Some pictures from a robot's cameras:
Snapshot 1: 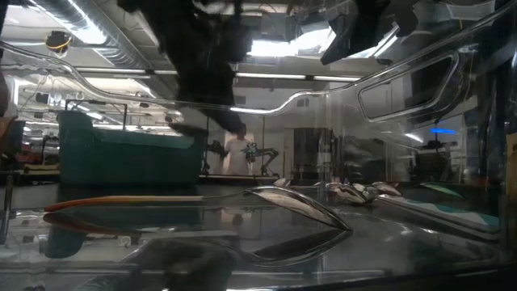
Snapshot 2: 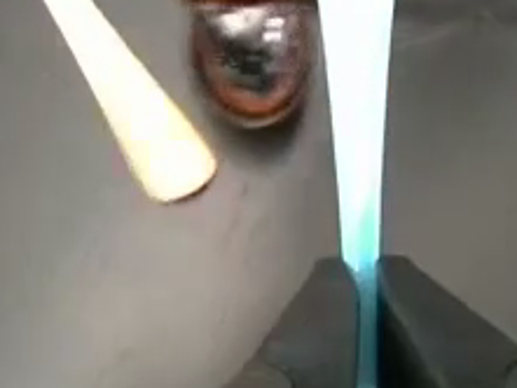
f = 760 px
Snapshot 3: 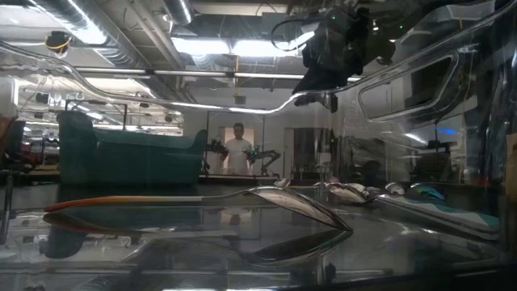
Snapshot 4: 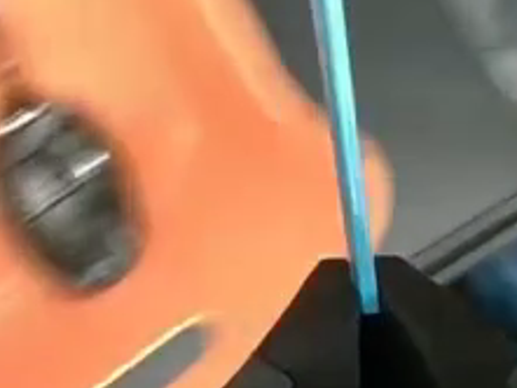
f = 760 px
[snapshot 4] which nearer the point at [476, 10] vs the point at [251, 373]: point at [251, 373]
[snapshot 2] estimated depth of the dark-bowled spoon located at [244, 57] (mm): 198
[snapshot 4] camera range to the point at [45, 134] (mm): 213
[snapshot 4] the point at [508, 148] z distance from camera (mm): 285
